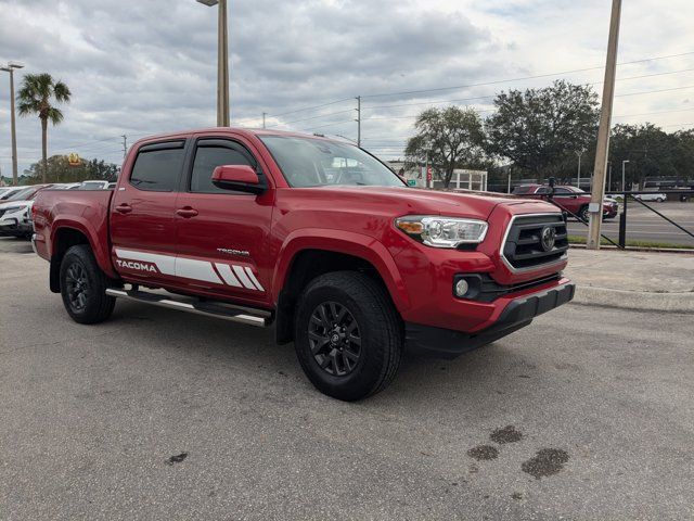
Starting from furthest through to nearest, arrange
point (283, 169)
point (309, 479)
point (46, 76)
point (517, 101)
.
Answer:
point (517, 101), point (46, 76), point (283, 169), point (309, 479)

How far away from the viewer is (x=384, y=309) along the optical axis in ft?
11.4

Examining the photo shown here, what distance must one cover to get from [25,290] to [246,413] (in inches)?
238

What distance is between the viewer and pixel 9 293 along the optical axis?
303 inches

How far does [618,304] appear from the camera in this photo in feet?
21.7

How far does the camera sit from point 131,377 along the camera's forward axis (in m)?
4.19

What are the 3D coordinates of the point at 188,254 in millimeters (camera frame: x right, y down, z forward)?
(-1345, -51, 4574)

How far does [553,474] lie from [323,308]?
1.72m

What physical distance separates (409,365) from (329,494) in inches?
76.3

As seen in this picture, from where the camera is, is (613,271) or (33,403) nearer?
(33,403)

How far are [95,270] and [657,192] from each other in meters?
10.6

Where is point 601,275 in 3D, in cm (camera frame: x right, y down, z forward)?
(375, 22, 796)

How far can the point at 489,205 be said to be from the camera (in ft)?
11.3

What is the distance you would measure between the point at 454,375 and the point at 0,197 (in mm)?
18792

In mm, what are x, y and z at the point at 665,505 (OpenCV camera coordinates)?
(1465, 1126, 2486)

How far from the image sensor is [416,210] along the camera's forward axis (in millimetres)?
3312

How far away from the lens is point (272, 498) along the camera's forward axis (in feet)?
8.38

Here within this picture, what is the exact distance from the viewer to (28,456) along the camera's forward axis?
2.95 metres

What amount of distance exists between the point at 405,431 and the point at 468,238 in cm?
123

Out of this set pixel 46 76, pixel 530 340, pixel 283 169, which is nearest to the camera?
pixel 283 169

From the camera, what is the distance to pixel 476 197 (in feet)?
11.9

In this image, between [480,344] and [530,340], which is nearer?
[480,344]

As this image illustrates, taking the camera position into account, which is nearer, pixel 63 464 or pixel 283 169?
pixel 63 464
